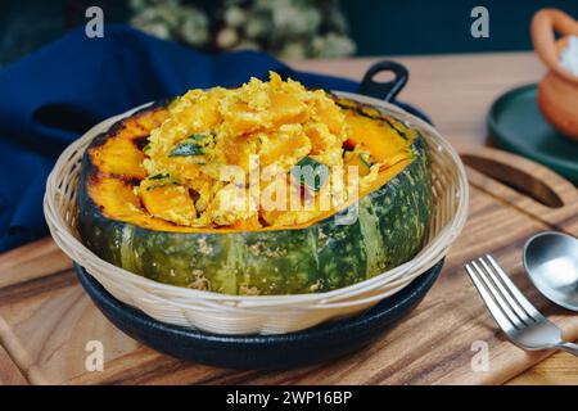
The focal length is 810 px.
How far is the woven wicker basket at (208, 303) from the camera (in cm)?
37.4
